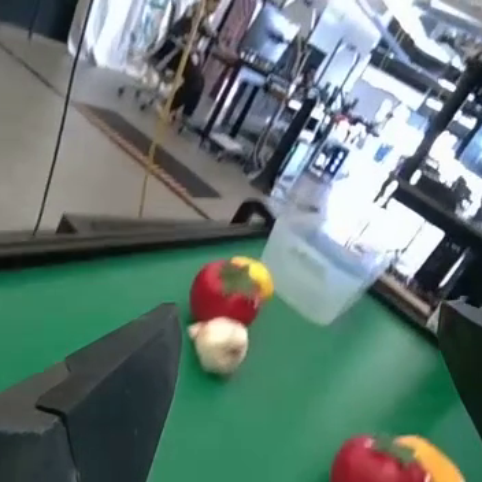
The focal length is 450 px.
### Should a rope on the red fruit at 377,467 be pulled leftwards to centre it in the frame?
yes

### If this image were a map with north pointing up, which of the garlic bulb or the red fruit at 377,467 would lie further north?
the garlic bulb

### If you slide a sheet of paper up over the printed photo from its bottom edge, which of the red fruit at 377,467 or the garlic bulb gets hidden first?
the red fruit

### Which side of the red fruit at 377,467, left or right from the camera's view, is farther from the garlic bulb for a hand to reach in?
right

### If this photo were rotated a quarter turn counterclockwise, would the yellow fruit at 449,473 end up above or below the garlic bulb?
above

